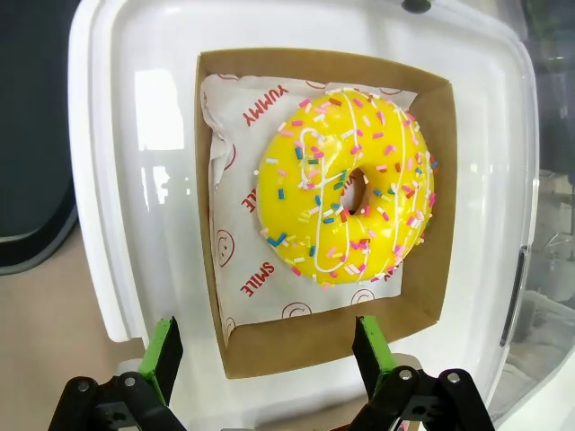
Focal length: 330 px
Need depth of point (287,415) from the camera. Give it in cm. 19.6 centimetres.
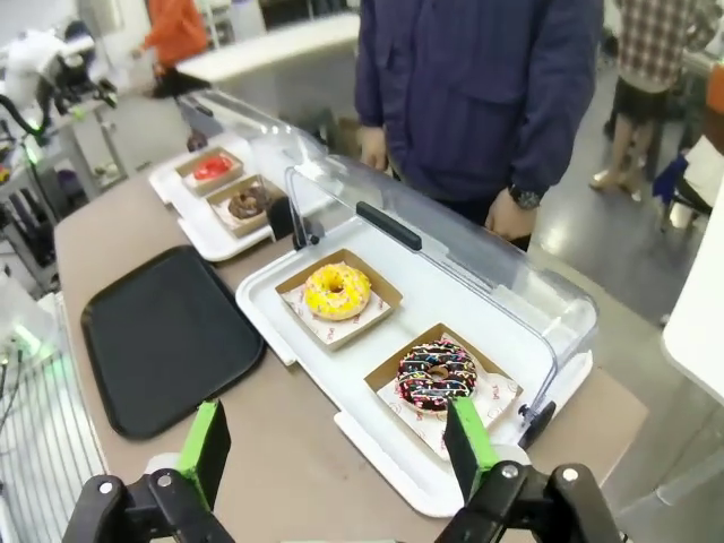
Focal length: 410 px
Need depth of point (123,139) from the camera. Give it in cm. 312.7 centimetres.
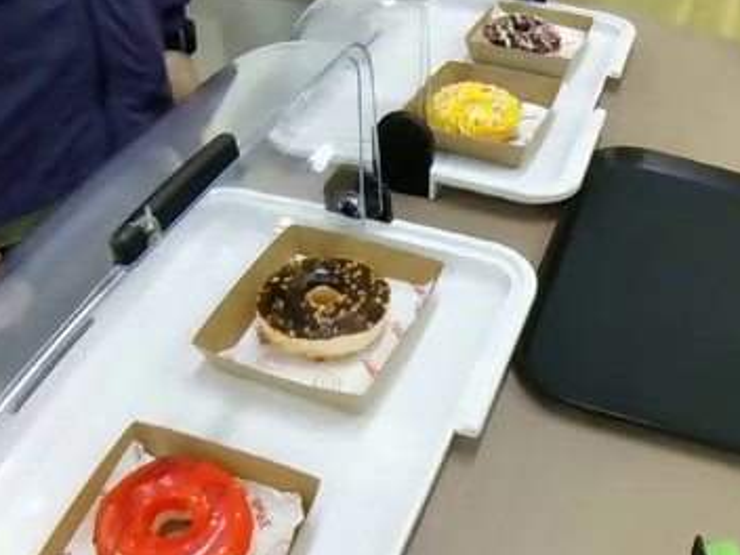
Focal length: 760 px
Need depth of point (709,293) from the camera. Give it in cm. 57.0 centimetres.
